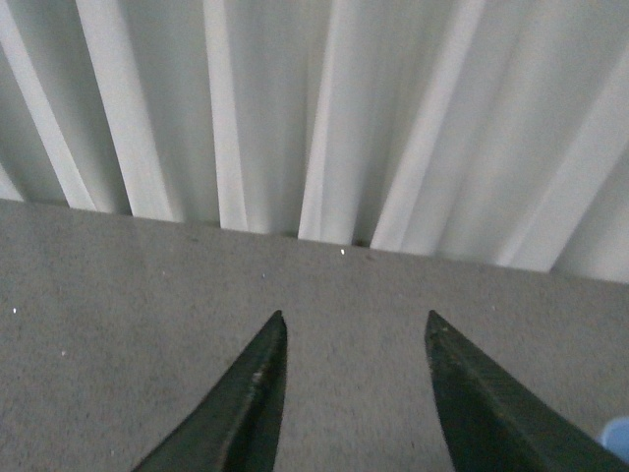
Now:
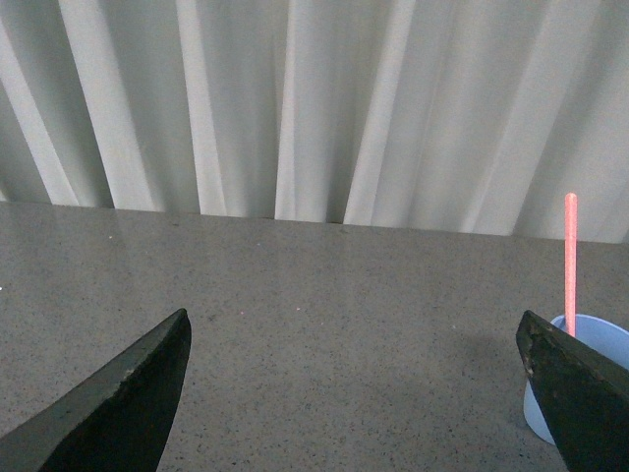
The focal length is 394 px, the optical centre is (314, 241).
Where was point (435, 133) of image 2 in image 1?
[480, 163]
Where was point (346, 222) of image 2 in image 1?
[373, 247]
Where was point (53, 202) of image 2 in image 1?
[70, 205]
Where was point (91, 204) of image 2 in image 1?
[109, 210]
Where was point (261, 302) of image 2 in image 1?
hidden
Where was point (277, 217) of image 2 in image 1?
[301, 238]
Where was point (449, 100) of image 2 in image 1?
[500, 130]
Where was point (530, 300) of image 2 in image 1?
[569, 359]
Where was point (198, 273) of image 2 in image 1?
[216, 303]
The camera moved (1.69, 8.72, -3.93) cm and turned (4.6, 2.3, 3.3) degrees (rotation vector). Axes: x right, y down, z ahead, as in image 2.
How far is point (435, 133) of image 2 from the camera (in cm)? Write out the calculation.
Same point in image 1: (480, 163)
Lens distortion: small
Corrected for the turn = (480, 163) rotated by (-4.6, -2.3, -3.3) degrees = (456, 188)
Parallax in y = 188 − 133 = 55 px
Pixels from centre = 188 − 241 = -53 px
Depth = (focal length × move down − pixels from centre × move ahead) / parallax = (394 × 8.72 − (-53) × (-3.93)) / 55 = (3435.68 − 208.29) / 55 = 3227.39 / 55 = 58.7 cm
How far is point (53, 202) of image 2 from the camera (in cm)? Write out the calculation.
Same point in image 1: (70, 205)
Lens distortion: small
Corrected for the turn = (70, 205) rotated by (-4.6, -2.3, -3.3) degrees = (47, 251)
Parallax in y = 251 − 202 = 49 px
Pixels from centre = 251 − 241 = 10 px
Depth = (focal length × move down − pixels from centre × move ahead) / parallax = (394 × 8.72 − 10 × (-3.93)) / 49 = (3435.68 − (-39.3)) / 49 = 3474.98 / 49 = 70.9 cm
